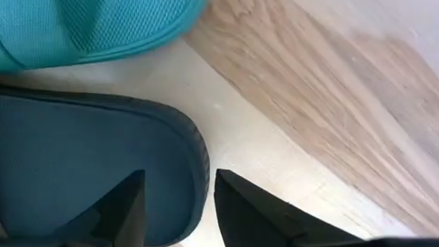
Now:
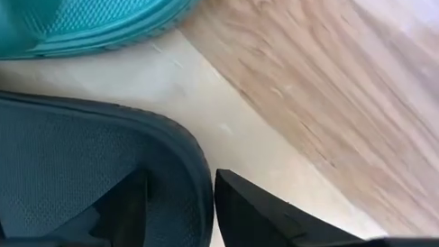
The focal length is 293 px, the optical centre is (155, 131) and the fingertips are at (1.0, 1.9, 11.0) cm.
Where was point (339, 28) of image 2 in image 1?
[297, 32]
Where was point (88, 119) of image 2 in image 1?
[110, 114]
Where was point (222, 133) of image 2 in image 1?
[215, 111]
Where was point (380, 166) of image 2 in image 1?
[326, 127]
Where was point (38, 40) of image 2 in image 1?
[81, 56]
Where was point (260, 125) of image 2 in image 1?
[244, 104]
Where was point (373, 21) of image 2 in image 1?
[321, 27]
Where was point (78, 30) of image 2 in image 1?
[112, 47]
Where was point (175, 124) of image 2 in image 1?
[176, 112]
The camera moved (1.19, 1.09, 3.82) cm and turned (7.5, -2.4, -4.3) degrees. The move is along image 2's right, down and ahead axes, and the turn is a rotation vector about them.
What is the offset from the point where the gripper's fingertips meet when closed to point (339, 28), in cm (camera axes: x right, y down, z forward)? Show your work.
In image 1: (297, 32)
Lens distortion: small
Corrected for the turn = (297, 32) rotated by (-7.5, 2.4, 4.3) degrees = (313, 83)
Parallax in y = 83 - 28 = 55 px
Pixels from centre = 83 - 131 = -48 px
Depth = (focal length * move down - pixels from centre * move ahead) / parallax = (293 * 1.09 - (-48) * 3.82) / 55 = (319.37 - (-183.36)) / 55 = 502.73 / 55 = 9.1 cm
Right of the camera = (x - centre x) * depth / focal length = (339 - 155) * 9.1 / 293 = 5.7 cm
Down from the camera = (y - centre y) * depth / focal length = (28 - 131) * 9.1 / 293 = -3.2 cm
Offset = (right, down, depth) - fingertips = (5.7, -3.2, 9.1) - (1.0, 1.9, 11.0) = (4.7, -5.1, -1.9) cm
Would the fingertips close on that exact spot? no
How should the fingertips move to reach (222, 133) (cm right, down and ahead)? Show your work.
In image 1: (215, 111)
Lens distortion: small
Corrected for the turn = (215, 111) rotated by (-7.5, 2.4, 4.3) degrees = (228, 154)
Parallax in y = 154 - 133 = 21 px
Pixels from centre = 154 - 131 = 23 px
Depth = (focal length * move down - pixels from centre * move ahead) / parallax = (293 * 1.09 - 23 * 3.82) / 21 = (319.37 - 87.86) / 21 = 231.51 / 21 = 11.0 cm
Right of the camera = (x - centre x) * depth / focal length = (222 - 155) * 11.0 / 293 = 2.5 cm
Down from the camera = (y - centre y) * depth / focal length = (133 - 131) * 11.0 / 293 = 0.1 cm
Offset = (right, down, depth) - fingertips = (2.5, 0.1, 11.0) - (1.0, 1.9, 11.0) = (1.5, -1.8, 0.0) cm
Would the fingertips close on that exact spot? maybe
